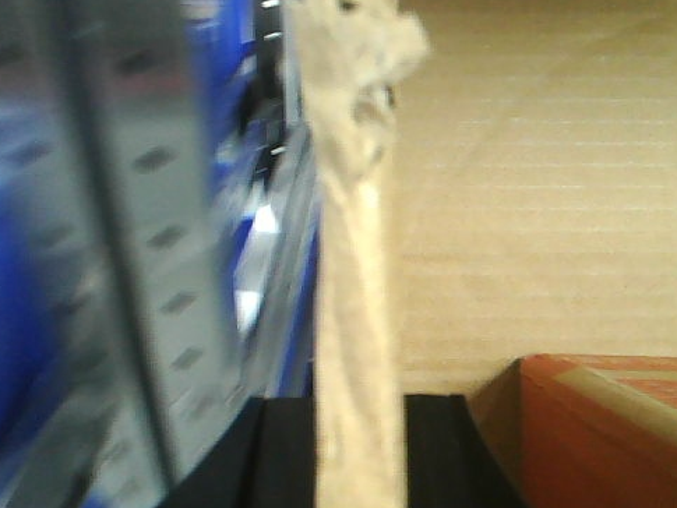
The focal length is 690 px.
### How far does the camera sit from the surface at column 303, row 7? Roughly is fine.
0.08 meters.

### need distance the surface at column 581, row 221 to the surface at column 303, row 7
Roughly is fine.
0.21 meters.

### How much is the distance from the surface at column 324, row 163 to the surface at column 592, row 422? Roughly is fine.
0.16 meters.

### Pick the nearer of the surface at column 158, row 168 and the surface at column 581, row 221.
The surface at column 581, row 221.

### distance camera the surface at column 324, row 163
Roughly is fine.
0.08 meters.

